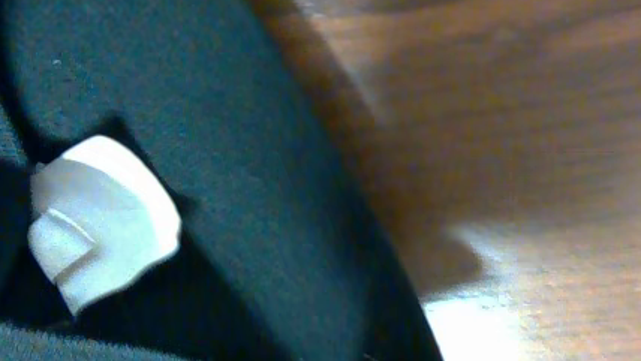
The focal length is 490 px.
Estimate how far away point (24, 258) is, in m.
0.094
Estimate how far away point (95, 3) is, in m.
0.092
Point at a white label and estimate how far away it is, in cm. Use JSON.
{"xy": [98, 225], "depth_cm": 9.7}
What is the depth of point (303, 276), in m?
0.103
